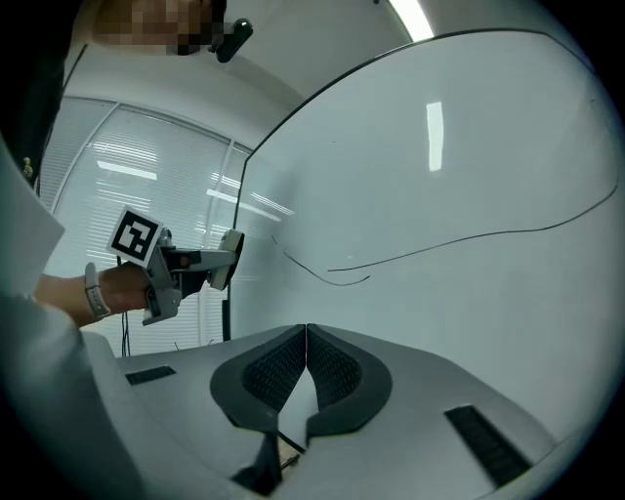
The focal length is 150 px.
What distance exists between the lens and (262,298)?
0.977 ft

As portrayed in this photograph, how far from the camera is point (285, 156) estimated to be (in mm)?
333

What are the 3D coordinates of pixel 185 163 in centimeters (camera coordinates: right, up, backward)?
(-92.2, 62.2, -78.4)

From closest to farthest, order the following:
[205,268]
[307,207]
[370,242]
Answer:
[370,242] < [205,268] < [307,207]

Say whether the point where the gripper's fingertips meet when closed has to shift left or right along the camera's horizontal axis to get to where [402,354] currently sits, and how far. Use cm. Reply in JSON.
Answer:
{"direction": "right", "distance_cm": 5.3}

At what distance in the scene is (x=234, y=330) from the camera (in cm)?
37.3

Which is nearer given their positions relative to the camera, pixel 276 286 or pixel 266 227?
pixel 276 286

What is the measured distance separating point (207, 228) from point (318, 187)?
99.1 centimetres

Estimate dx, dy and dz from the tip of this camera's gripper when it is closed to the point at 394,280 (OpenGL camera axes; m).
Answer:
(0.095, 0.019, -0.037)

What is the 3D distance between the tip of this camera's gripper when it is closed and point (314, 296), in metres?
0.10

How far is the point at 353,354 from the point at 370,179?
7.68 inches

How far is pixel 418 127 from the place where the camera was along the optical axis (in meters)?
0.14

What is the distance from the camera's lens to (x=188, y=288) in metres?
0.21

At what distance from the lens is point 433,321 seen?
0.11 m

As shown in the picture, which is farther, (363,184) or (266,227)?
(266,227)

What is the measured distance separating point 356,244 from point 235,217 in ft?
1.54

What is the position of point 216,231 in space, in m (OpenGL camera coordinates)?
(-0.678, 0.121, -0.936)

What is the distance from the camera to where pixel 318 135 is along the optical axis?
0.866 feet

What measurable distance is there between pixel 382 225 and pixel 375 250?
3.1cm

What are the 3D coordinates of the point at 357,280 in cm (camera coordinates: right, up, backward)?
(5.6, -3.9, -17.2)

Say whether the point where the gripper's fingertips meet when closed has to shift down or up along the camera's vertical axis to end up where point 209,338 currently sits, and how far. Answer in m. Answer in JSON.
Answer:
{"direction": "down", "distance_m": 0.544}

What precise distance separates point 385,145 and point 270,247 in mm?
272

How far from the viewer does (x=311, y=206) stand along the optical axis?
24.4 cm

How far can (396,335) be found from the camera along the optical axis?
0.13m

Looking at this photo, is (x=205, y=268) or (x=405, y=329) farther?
(x=205, y=268)

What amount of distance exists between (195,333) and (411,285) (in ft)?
3.83

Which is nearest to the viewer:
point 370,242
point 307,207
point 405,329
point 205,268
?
point 405,329
